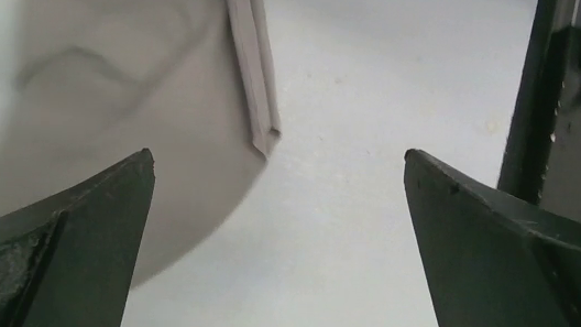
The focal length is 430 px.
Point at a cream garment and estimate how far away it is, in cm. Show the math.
Pixel: (144, 36)
Opposite edges: (19, 77), (279, 129)
Size in the image = √((279 − 19)² + (129 − 77)²) = 265 px
Physical size ≈ 14.8 cm
Distance = focal length × physical size / size in the image = 430 × 14.8 / 265 = 24.0 cm
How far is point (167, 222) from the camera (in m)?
0.239
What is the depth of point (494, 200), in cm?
9.7
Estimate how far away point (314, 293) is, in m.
0.254
